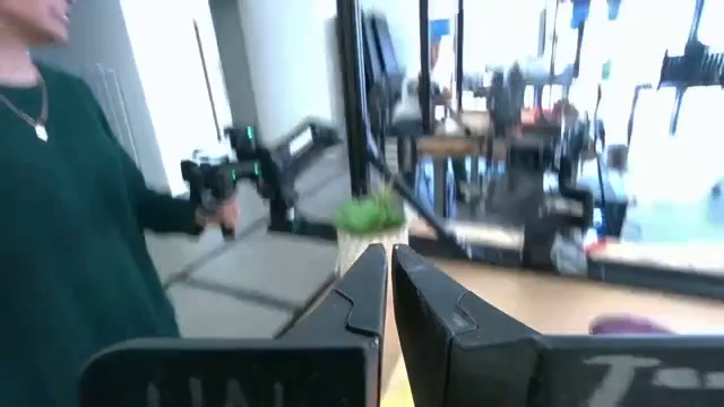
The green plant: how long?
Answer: 12.8 cm.
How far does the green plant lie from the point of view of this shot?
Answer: 66.3 cm.
